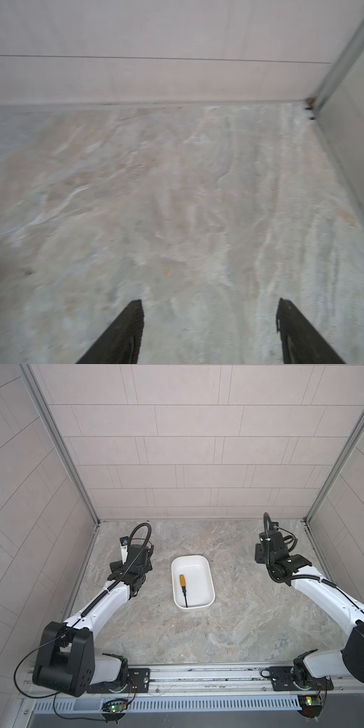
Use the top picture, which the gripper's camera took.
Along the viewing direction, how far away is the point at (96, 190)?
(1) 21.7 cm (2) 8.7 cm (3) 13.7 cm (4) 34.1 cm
4

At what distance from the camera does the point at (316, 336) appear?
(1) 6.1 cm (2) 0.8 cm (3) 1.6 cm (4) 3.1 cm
1

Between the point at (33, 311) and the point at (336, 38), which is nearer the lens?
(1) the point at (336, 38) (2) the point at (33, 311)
2

